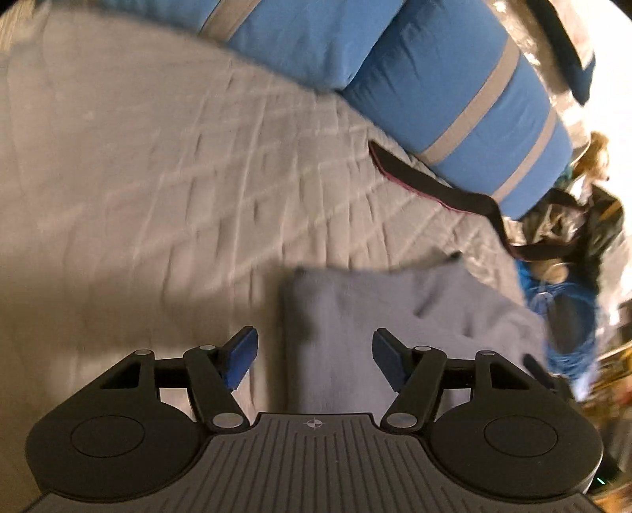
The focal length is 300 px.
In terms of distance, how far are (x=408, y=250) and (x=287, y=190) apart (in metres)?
0.17

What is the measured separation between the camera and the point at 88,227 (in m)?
0.13

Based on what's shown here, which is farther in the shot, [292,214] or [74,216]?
[292,214]

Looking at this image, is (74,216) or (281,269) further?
(281,269)

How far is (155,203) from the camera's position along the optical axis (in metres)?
0.17

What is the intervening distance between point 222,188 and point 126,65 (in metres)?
0.18

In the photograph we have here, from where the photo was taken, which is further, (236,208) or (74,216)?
(236,208)

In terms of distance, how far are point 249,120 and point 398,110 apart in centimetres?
25.5

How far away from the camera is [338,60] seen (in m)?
0.32

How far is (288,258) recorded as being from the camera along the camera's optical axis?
0.694 ft

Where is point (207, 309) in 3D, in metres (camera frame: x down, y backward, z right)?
(0.025, -0.160, -0.061)

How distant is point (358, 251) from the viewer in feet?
0.87

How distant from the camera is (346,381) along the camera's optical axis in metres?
0.18

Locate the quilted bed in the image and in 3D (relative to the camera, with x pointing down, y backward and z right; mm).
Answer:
(158, 178), at (-60, -175, -107)

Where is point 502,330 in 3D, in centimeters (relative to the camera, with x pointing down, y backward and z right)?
(9.7, -37.2, 28.4)

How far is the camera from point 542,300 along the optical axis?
59.9 centimetres

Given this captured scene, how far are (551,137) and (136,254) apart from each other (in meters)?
0.76

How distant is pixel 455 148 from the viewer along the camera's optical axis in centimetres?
45.0
